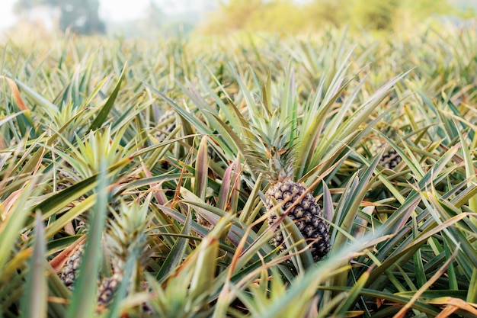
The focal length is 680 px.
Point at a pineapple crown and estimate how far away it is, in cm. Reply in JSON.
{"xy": [271, 146], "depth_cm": 132.7}
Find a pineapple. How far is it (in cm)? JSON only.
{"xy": [286, 185], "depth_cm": 128.3}
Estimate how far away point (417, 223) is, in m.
1.325
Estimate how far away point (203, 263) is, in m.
0.954
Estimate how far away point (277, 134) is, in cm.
131.9
